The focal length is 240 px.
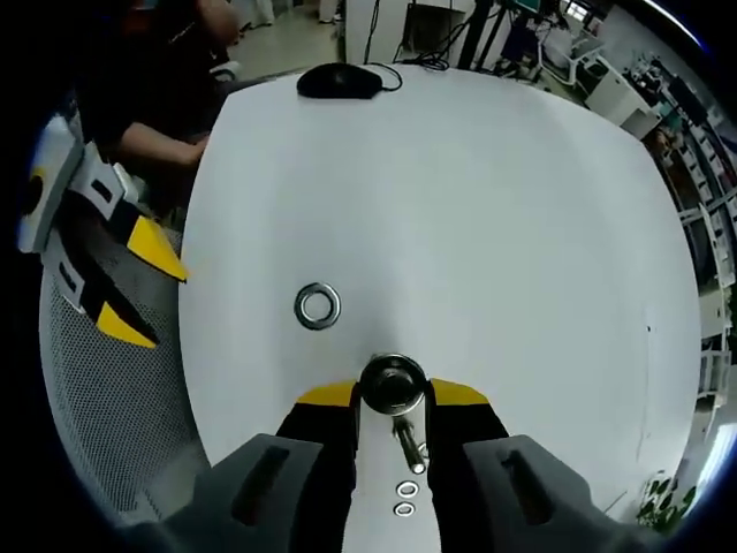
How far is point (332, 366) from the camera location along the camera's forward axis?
6.67 inches

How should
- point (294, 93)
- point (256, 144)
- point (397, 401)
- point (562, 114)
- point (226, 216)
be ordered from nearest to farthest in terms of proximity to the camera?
point (397, 401) < point (226, 216) < point (256, 144) < point (294, 93) < point (562, 114)

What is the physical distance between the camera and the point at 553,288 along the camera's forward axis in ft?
0.649

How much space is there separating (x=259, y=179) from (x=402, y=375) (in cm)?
21.9

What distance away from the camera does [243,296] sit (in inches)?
7.01

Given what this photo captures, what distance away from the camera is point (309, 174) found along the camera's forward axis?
211 millimetres

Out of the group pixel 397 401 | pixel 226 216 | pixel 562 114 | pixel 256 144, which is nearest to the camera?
pixel 397 401

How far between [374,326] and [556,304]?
0.178 meters

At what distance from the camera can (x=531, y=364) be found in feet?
0.582

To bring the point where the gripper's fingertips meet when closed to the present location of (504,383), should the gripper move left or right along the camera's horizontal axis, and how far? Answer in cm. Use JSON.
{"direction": "right", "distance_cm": 9.2}

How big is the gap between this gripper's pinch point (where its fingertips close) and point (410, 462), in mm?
57

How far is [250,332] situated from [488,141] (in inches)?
12.65

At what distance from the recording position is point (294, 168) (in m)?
0.213

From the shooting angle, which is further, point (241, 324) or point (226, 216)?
point (226, 216)

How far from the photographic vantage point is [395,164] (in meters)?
0.220

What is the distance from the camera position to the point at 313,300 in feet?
0.595

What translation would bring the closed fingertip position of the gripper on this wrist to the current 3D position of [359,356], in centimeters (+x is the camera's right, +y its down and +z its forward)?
(-2.8, 0.6, 4.5)

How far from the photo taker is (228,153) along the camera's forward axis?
0.217 meters

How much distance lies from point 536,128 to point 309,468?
1.409 feet

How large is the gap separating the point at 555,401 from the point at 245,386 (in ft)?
0.928

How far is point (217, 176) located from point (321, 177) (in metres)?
0.129

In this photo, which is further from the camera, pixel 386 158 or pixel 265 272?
pixel 386 158

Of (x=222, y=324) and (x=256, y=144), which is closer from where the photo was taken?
(x=222, y=324)

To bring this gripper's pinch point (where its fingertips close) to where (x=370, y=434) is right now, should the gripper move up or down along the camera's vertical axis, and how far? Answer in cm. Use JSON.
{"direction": "down", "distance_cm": 6.8}

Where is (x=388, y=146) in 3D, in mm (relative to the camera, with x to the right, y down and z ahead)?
(6, -131, 226)

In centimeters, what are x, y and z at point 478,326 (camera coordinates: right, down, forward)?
(7.8, 4.3, 18.4)

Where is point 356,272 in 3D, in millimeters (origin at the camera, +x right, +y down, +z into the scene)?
(-21, -1, 189)
